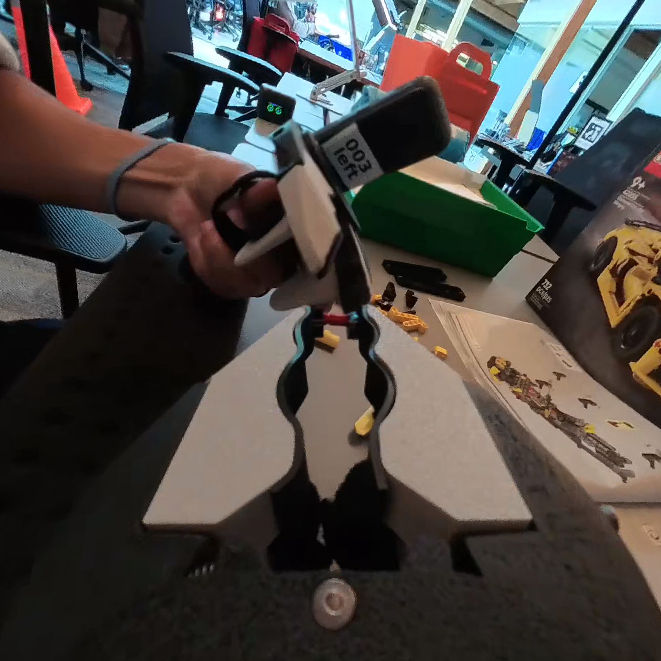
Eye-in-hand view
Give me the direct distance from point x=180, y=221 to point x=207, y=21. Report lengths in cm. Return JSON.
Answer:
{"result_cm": 606.7}
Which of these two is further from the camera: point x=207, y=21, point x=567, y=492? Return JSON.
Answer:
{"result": "point x=207, y=21"}
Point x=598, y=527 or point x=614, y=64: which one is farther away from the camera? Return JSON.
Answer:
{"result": "point x=614, y=64"}
